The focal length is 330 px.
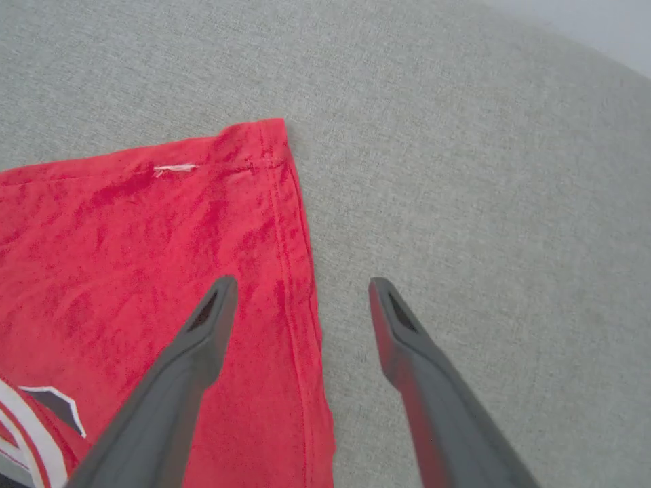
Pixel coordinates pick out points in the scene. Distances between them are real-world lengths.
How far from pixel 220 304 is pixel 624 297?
287 millimetres

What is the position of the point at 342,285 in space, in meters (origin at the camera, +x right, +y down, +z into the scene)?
(0.011, 0.027, 0.219)

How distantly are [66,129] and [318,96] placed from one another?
178mm

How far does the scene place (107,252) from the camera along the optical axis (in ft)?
0.67

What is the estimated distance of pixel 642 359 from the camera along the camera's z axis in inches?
9.22

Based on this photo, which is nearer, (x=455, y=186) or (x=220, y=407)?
(x=220, y=407)

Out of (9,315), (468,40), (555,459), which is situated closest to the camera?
(9,315)

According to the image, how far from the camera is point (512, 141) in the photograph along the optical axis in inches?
10.35

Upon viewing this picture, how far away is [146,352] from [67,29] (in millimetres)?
256

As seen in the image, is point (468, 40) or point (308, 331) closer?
point (308, 331)

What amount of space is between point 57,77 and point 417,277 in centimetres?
29.5

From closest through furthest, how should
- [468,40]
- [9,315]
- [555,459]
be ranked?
[9,315], [555,459], [468,40]

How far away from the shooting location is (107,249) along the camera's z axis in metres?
0.21

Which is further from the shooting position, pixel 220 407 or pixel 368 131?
pixel 368 131

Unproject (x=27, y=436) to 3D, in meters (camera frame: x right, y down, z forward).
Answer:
(-0.181, 0.116, 0.178)

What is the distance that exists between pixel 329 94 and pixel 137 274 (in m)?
0.18

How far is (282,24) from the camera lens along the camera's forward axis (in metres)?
0.27

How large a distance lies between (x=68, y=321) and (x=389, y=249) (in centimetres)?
20.8

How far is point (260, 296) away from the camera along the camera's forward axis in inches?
8.25

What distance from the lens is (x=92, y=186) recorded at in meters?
0.21

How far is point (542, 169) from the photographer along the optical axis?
0.26 meters

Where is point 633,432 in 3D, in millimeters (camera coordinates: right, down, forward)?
(211, 129, 222)

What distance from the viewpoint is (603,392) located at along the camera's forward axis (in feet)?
0.74
